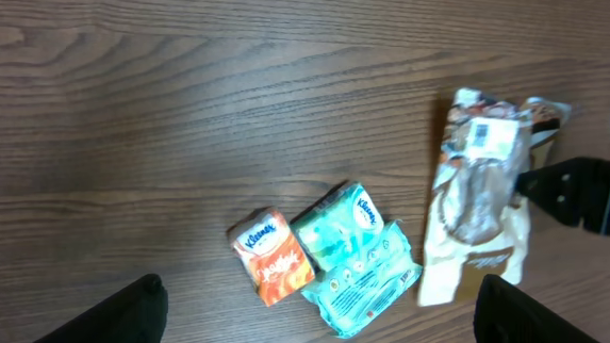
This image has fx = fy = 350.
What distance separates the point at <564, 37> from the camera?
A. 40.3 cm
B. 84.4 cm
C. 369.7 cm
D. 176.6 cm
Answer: A
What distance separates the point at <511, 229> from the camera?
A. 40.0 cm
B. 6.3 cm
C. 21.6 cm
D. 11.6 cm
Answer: A
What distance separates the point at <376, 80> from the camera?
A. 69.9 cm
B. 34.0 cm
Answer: B
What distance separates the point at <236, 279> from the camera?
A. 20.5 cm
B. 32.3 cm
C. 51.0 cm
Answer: B
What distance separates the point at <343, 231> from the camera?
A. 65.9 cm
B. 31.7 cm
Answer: B
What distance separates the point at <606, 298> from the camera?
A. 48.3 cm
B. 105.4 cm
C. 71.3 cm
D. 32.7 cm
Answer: A
